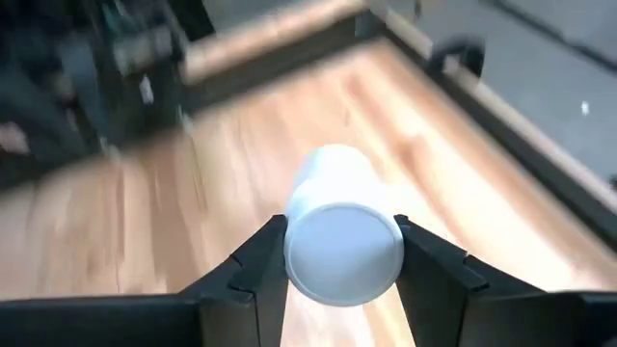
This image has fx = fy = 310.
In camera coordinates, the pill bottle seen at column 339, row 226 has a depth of 8.8 centimeters.
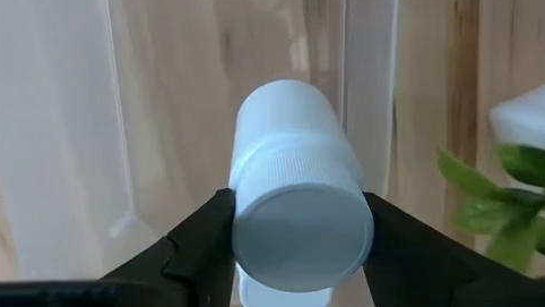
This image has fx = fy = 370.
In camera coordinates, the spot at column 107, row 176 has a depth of 20.4 centimeters.
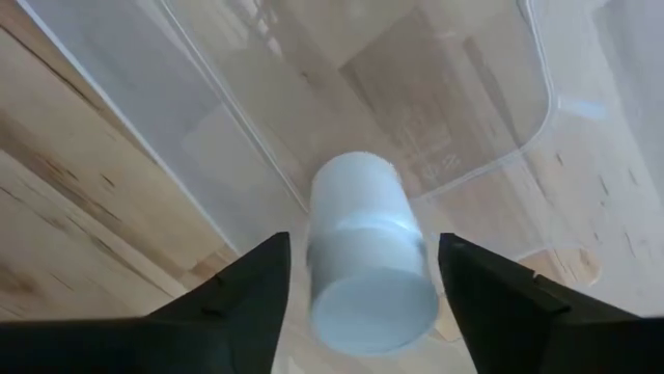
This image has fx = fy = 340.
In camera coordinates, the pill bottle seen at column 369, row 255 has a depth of 8.9 centimeters.
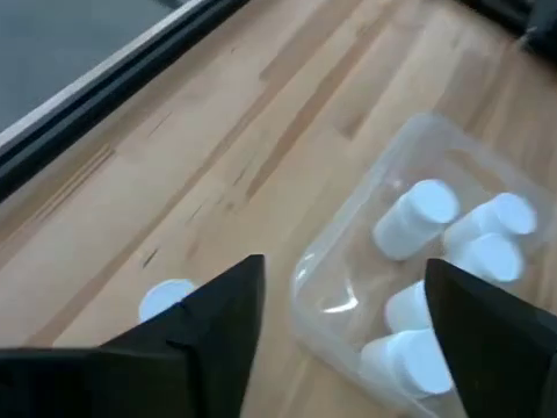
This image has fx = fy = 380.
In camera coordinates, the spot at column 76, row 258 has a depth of 27.6 centimeters.
